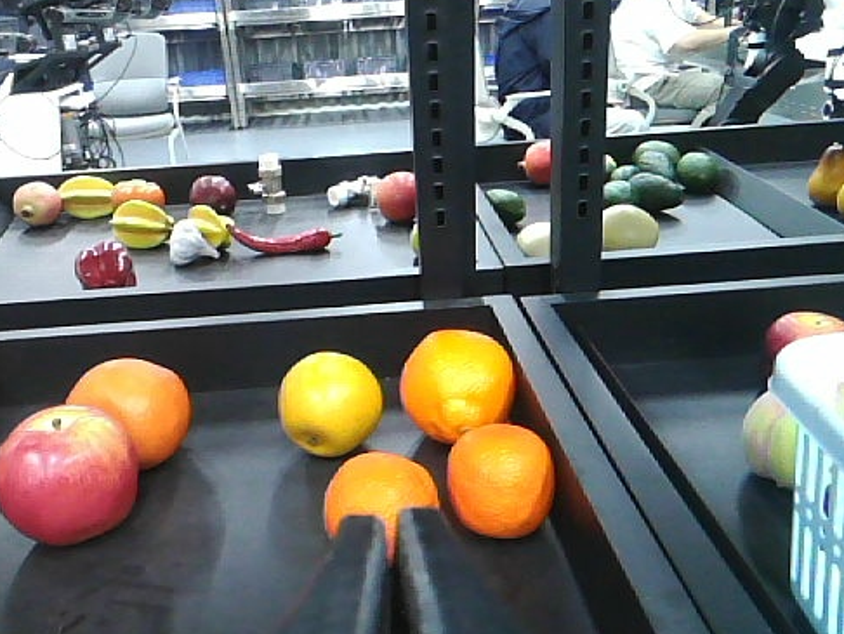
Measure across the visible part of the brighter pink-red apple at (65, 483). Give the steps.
True size ≈ 9.6 cm
Edges: (65, 405), (65, 544)
Apparent size = 544 − 405 = 139 px
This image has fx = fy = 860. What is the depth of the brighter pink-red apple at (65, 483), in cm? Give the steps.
Distance = focal length × true size / apparent size = 860 × 9.6 / 139 = 59.4 cm
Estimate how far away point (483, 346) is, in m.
0.686
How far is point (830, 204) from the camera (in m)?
1.268
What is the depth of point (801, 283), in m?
0.812
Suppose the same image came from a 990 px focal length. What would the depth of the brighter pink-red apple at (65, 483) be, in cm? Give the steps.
Distance = focal length × true size / apparent size = 990 × 9.6 / 139 = 68.4 cm
